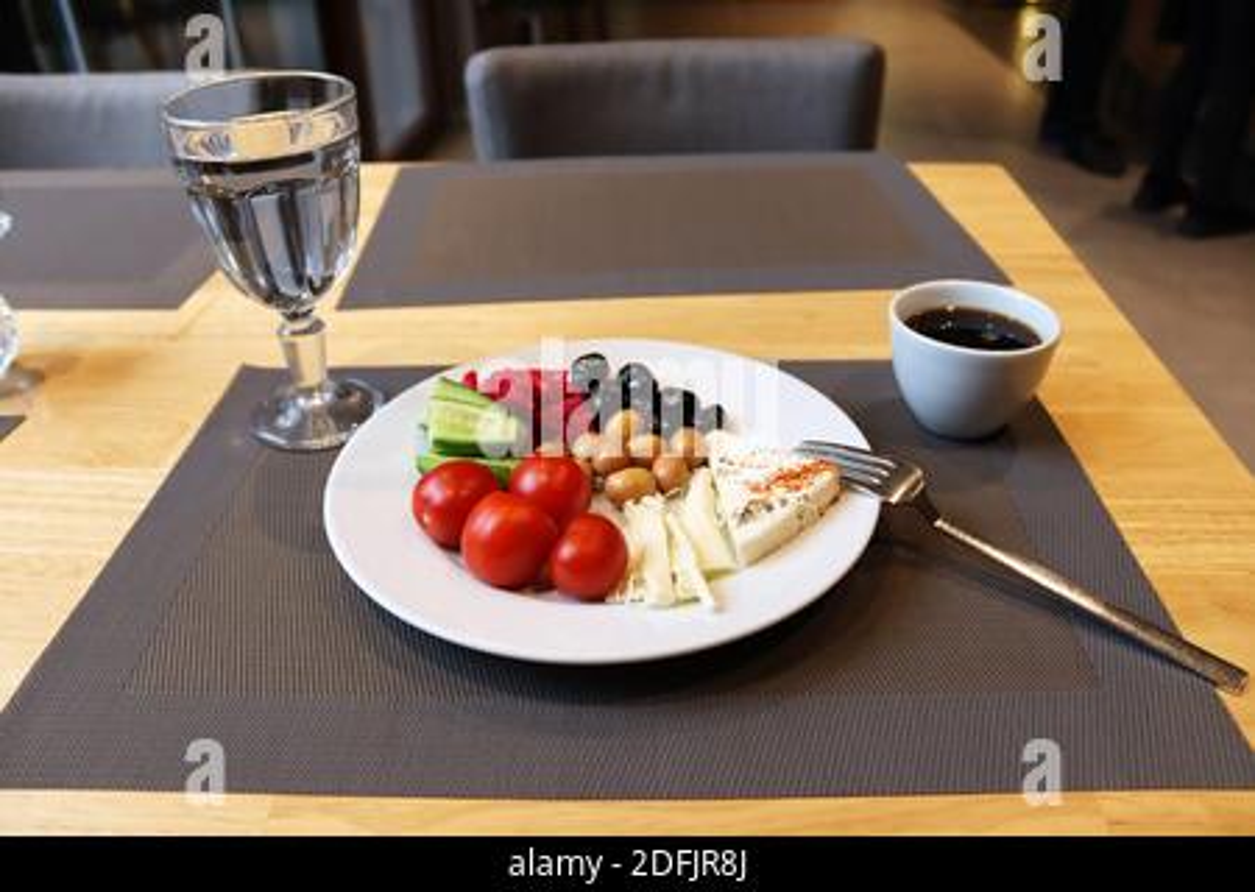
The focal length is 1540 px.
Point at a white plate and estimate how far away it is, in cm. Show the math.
Pixel: (559, 620)
Edges: (336, 547), (877, 503)
Apparent size = sqrt((877 - 336)**2 + (547 - 503)**2) = 543 px
Physical size ~ 22.2 cm
Depth = focal length * physical size / apparent size = 1540 * 22.2 / 543 = 63.0 cm
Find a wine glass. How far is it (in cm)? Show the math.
Pixel: (280, 224)
Edges: (252, 73), (324, 447)
Apparent size = sqrt((324 - 252)**2 + (447 - 73)**2) = 381 px
Physical size ~ 18.2 cm
Depth = focal length * physical size / apparent size = 1540 * 18.2 / 381 = 73.6 cm
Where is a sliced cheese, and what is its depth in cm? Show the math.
Pixel: (768, 494)
Edges: (712, 472), (821, 514)
Apparent size = sqrt((821 - 712)**2 + (514 - 472)**2) = 117 px
Physical size ~ 4.9 cm
Depth = focal length * physical size / apparent size = 1540 * 4.9 / 117 = 64.5 cm
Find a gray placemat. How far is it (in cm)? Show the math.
Pixel: (659, 232)
Edges: (363, 249), (955, 227)
Apparent size = sqrt((955 - 363)**2 + (249 - 227)**2) = 592 px
Physical size ~ 36.9 cm
Depth = focal length * physical size / apparent size = 1540 * 36.9 / 592 = 96.0 cm
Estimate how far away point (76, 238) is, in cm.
96.0
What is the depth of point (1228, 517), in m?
0.674
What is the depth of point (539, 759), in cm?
57.5
